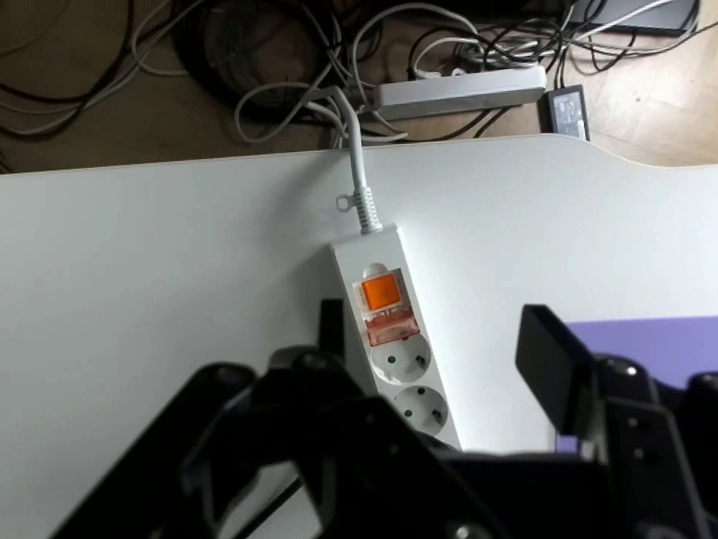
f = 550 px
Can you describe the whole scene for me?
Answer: A white power strip with an orange switch and a see-through reddish cover lies on a white tabletop, its cord running over the edge. Black gripper parts fill the bottom of the view, and something flat and purple is on the right. Past the table edge, black and white cables lie tangled on a wood-coloured floor near another white power strip.
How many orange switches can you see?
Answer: There is one orange switch.
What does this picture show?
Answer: It shows a white power strip with an orange switch lying on a white table, with black gripper parts in the foreground and tangled cables on the floor beyond.
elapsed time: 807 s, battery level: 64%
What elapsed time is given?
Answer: The elapsed time given is 807 s.
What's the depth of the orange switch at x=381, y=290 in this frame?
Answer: 36.0 cm.
